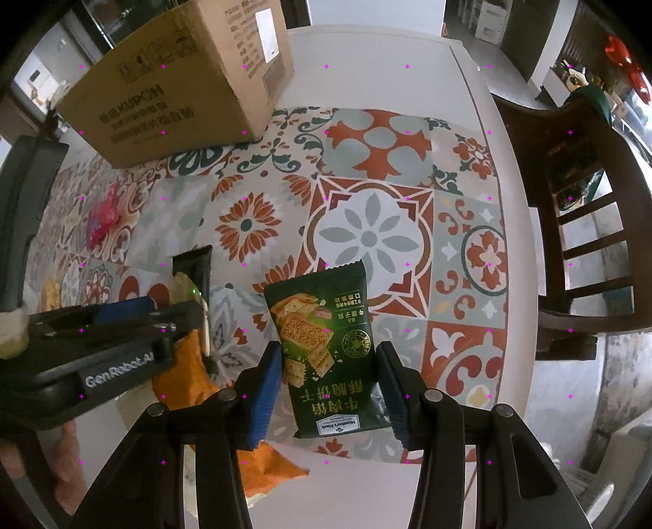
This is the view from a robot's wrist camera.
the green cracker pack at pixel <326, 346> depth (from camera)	11.2 cm
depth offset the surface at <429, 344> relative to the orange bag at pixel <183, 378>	2.6 cm
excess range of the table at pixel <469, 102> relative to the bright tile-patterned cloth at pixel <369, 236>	2.9 cm
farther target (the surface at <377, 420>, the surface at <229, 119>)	The surface at <229, 119>
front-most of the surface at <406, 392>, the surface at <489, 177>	The surface at <406, 392>
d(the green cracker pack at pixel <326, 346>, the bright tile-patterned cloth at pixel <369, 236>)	8.6 cm
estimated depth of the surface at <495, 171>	17.1 cm
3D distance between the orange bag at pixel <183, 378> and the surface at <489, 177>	26.9 cm
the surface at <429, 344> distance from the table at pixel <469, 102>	26.4 cm
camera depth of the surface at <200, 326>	14.9 cm
